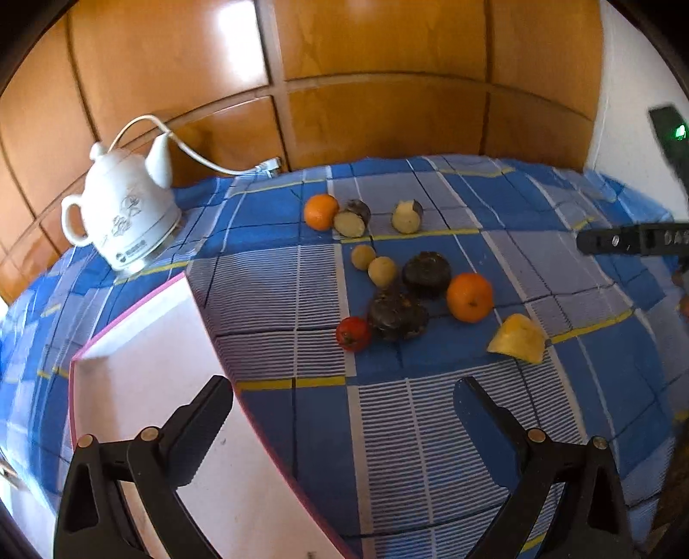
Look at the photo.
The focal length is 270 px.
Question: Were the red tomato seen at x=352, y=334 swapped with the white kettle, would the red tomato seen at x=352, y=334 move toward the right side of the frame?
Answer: no

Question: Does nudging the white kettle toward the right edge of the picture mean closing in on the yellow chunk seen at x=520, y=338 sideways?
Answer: yes

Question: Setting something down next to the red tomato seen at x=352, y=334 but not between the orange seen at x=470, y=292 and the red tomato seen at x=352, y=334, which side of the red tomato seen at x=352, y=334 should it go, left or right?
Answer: left

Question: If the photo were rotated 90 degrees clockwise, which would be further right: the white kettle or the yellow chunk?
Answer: the white kettle

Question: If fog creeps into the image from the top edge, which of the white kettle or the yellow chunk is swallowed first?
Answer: the white kettle

